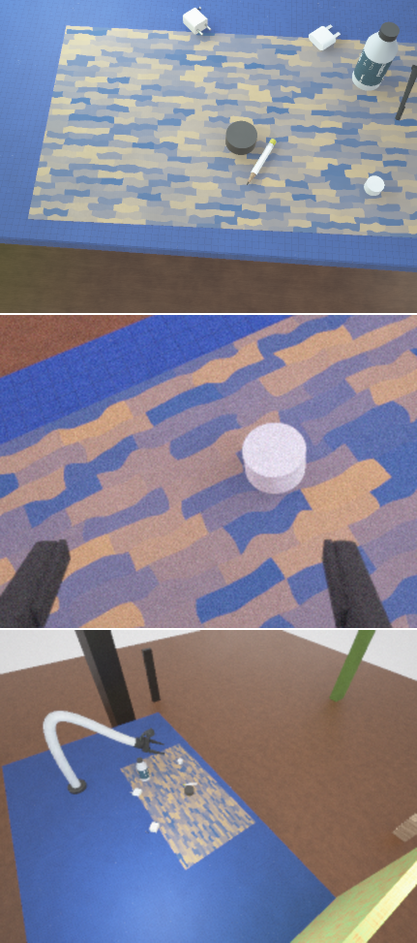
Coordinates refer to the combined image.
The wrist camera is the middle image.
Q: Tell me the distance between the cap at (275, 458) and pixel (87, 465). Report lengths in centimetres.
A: 9.6 centimetres.
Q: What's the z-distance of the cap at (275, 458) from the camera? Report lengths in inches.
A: 8.9 inches.
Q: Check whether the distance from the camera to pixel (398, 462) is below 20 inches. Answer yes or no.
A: Yes.
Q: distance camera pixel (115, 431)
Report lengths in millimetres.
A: 268 millimetres.
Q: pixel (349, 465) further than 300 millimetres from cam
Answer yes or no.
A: No.
